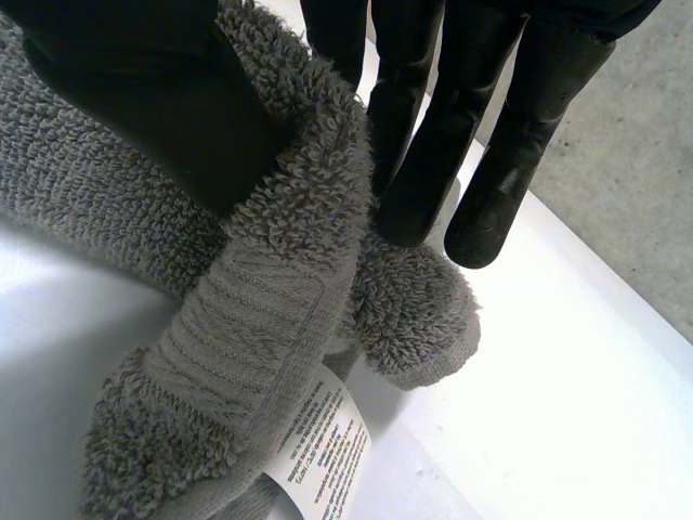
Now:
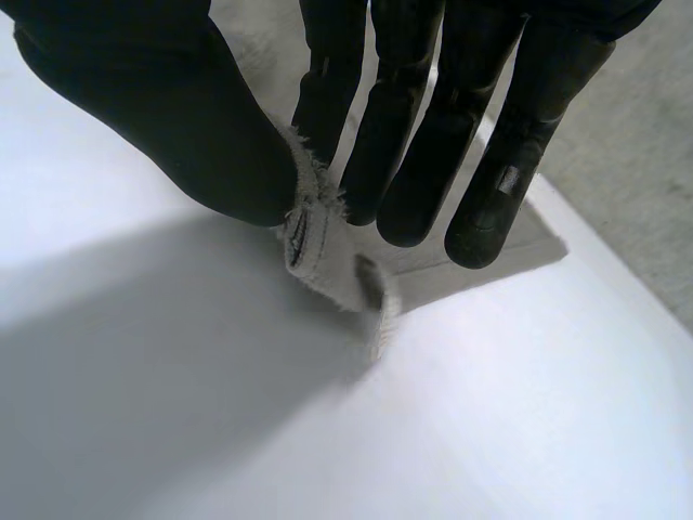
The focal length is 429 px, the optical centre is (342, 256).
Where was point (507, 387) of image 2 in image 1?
[586, 495]
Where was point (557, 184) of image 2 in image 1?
[580, 231]
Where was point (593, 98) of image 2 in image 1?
[613, 145]
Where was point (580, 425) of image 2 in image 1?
out of view
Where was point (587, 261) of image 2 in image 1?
[625, 316]
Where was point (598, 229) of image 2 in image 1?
[626, 276]
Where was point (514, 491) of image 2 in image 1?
out of view
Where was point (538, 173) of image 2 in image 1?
[560, 221]
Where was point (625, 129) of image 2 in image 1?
[648, 175]
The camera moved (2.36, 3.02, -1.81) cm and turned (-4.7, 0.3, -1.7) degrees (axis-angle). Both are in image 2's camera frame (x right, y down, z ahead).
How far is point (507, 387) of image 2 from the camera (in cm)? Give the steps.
Same point in image 1: (586, 495)
Lens distortion: small
Without the rotation = (586, 495) rotated by (4.7, -0.3, 1.7) degrees = (567, 457)
Parallax in y = 457 - 387 = 70 px
Pixels from centre = 457 - 256 = 201 px
Depth = (focal length * move down - pixels from centre * move ahead) / parallax = (429 * 3.02 - 201 * (-1.81)) / 70 = (1295.58 - (-363.81)) / 70 = 1659.39 / 70 = 23.7 cm
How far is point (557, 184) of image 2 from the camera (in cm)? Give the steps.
Same point in image 1: (580, 231)
Lens distortion: small
Without the rotation = (580, 231) rotated by (4.7, -0.3, 1.7) degrees = (580, 203)
Parallax in x = 580 - 557 = 23 px
Pixels from centre = 580 - 342 = 238 px
Depth = (focal length * move right - pixels from centre * move ahead) / parallax = (429 * 2.36 - 238 * (-1.81)) / 23 = (1012.44 - (-430.78)) / 23 = 1443.22 / 23 = 62.7 cm
